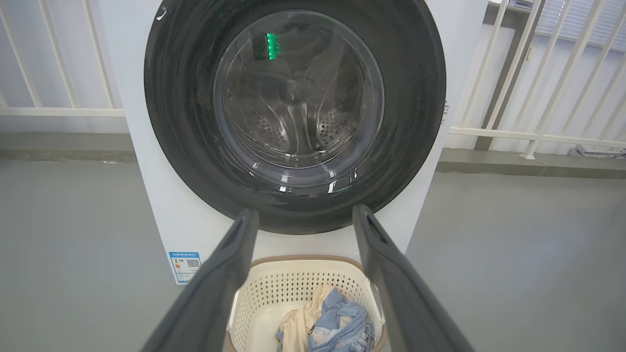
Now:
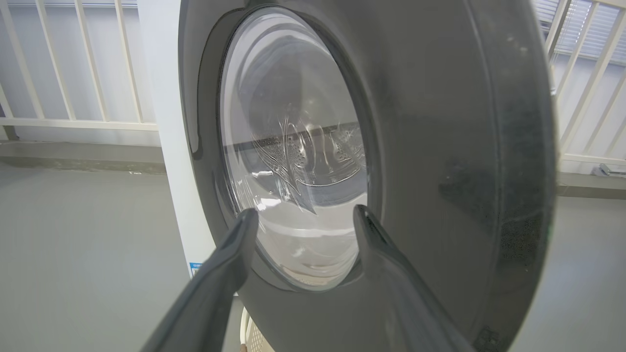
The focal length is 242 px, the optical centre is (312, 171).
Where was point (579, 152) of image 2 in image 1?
[557, 133]
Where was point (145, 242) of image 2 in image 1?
[122, 234]
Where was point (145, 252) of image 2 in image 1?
[123, 243]
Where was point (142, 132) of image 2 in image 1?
[115, 119]
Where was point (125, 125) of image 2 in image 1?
[96, 112]
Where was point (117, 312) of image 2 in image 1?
[94, 306]
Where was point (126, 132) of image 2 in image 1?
[98, 119]
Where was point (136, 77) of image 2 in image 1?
[104, 59]
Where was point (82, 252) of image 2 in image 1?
[55, 246]
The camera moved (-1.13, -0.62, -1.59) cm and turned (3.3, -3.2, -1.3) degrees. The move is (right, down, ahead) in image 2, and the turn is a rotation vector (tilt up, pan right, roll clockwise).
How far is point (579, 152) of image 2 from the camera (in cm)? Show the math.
In image 1: (557, 133)
Lens distortion: too large to triangulate
Estimated depth ≈ 126.0 cm
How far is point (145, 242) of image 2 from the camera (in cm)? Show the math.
In image 1: (122, 234)
Lens distortion: small
With the camera's turn undone = (122, 234) rotated by (-3.3, 3.2, 1.3) degrees = (139, 242)
Shift in x = 139 − 145 = -6 px, too small to triangulate
Estimated depth ≈ 75.1 cm
